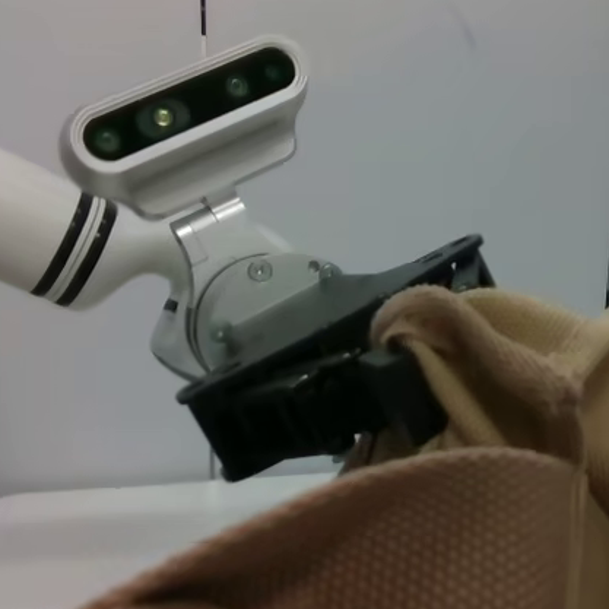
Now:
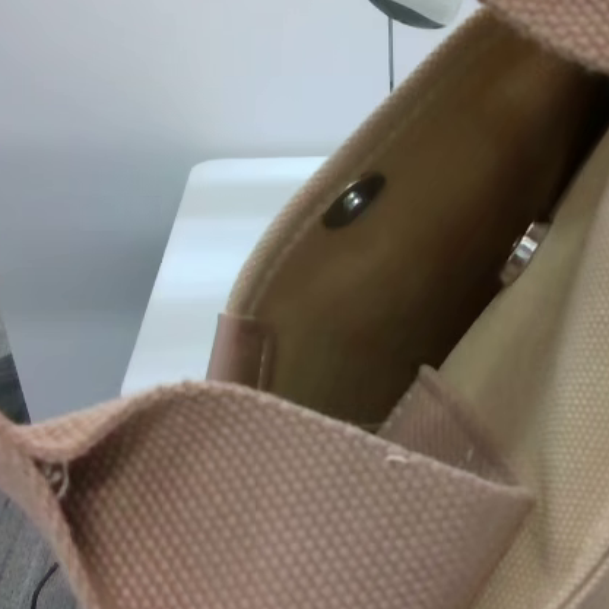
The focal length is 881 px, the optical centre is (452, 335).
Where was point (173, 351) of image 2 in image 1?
out of view
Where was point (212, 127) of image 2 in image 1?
[11, 464]
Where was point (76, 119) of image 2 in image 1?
out of view
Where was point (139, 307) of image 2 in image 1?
out of view
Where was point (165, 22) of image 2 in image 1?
out of view
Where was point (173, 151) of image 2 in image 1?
out of view
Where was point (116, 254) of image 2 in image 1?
out of view
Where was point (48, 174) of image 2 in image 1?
out of view
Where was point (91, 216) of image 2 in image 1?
out of view
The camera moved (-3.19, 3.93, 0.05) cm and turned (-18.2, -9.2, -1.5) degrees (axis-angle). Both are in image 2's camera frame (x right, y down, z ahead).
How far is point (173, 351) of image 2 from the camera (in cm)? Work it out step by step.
In image 1: out of view, so can't triangulate
Depth by eye: about 56.1 cm
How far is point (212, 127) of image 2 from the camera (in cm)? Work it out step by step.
In image 1: (11, 464)
Lens distortion: too large to triangulate
Depth by eye: about 81.7 cm
